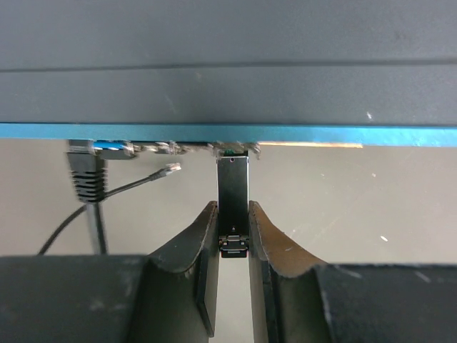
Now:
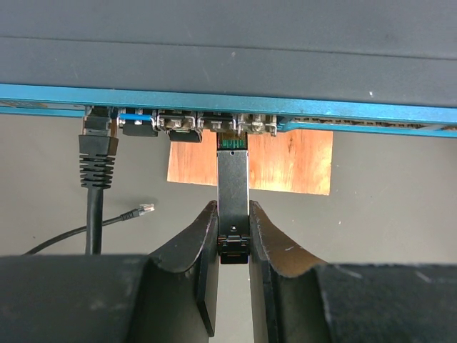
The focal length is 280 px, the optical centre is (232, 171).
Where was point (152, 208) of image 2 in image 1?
[178, 167]
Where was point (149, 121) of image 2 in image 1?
[122, 149]
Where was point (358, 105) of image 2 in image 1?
[353, 129]
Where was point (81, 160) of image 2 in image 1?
[73, 177]
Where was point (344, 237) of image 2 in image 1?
[374, 192]
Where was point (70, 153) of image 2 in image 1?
hidden
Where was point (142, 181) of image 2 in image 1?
hidden
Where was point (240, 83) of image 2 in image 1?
[209, 110]
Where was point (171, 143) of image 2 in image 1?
hidden
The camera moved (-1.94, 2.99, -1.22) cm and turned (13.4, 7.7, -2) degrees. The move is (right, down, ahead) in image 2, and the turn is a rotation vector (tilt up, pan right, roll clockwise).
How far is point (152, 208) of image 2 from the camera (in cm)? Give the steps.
Same point in image 1: (178, 167)
Lens distortion: small
Without the rotation = (178, 167) rotated by (-13.4, -7.7, 2) degrees = (135, 232)
Disparity in y = 232 − 208 = 24 px
Pixels from centre = 232 − 171 = 61 px
Depth = (focal length × move down − pixels from centre × move ahead) ÷ disparity = (280 × 2.99 − 61 × (-1.22)) ÷ 24 = (837.2 − (-74.42)) ÷ 24 = 911.62 ÷ 24 = 38.0 cm
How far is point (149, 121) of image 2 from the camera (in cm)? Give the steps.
Same point in image 1: (122, 149)
Lens distortion: small
Without the rotation = (122, 149) rotated by (-13.4, -7.7, 2) degrees = (74, 211)
Disparity in y = 211 − 121 = 90 px
Pixels from centre = 211 − 171 = 40 px
Depth = (focal length × move down − pixels from centre × move ahead) ÷ disparity = (280 × 2.99 − 40 × (-1.22)) ÷ 90 = (837.2 − (-48.8)) ÷ 90 = 886 ÷ 90 = 9.8 cm
